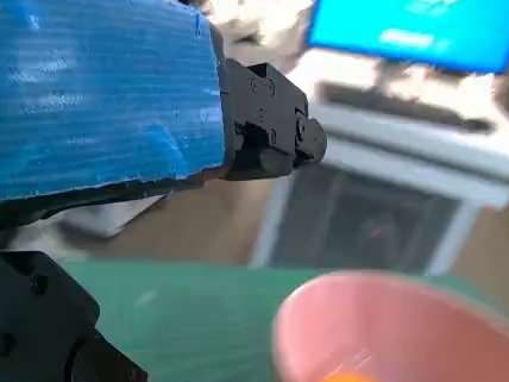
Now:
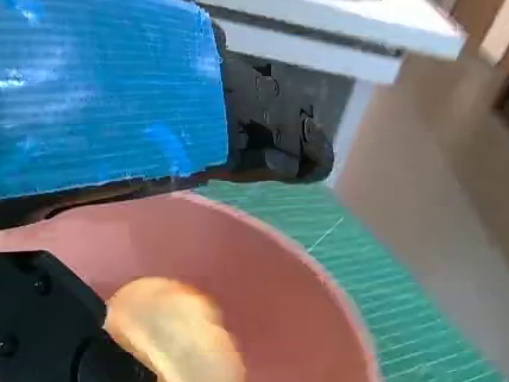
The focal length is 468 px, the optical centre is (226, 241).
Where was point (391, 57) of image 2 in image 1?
[502, 185]
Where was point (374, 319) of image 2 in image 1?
out of view
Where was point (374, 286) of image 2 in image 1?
out of view
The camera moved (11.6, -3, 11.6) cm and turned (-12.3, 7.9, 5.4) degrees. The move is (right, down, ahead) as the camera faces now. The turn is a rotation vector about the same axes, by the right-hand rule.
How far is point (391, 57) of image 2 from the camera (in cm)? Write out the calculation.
In image 1: (502, 185)
Lens distortion: small
With the camera's turn undone = (502, 185) rotated by (12.3, -7.9, -5.4) degrees = (422, 63)
Shift in x = 422 - 391 = 31 px
Pixels from centre = 422 - 226 = 196 px
Depth = (focal length * move right - pixels from centre * move ahead) / shift = (468 * 11.6 - 196 * 11.6) / 31 = (5428.8 - 2273.6) / 31 = 3155.2 / 31 = 101.8 cm
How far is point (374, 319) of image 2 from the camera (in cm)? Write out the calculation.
In image 1: out of view, so can't triangulate
Depth by eye ≈ 34.5 cm
